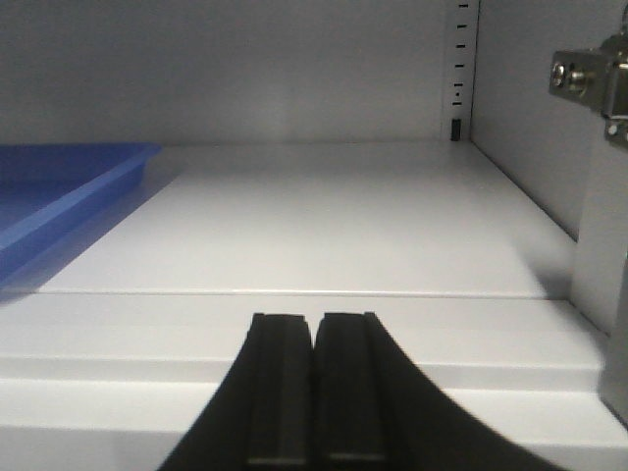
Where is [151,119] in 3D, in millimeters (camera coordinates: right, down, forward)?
(-194, -119, 589)

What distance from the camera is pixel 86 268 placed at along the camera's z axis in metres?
0.284

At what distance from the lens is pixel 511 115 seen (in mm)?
414

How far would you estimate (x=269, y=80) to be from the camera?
564 mm

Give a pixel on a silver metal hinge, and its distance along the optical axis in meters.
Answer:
[591, 80], 0.161 meters

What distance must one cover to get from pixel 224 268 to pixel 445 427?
0.217 meters

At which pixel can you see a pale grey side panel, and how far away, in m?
[597, 265], 0.210 m

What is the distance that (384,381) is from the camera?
0.288ft

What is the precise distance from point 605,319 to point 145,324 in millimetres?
202

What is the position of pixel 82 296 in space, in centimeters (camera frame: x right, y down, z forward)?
(-12.0, 4.1, 25.6)

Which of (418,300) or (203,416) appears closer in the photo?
(203,416)

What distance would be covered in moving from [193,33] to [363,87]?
7.91 inches

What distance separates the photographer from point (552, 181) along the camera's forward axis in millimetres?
325

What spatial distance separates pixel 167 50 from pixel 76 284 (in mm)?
374

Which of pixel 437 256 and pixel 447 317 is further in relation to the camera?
pixel 437 256

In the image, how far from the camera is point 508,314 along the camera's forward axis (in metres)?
0.223

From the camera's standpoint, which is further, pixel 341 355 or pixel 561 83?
pixel 561 83

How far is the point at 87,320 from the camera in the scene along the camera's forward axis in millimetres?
235

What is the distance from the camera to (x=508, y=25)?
0.423 meters
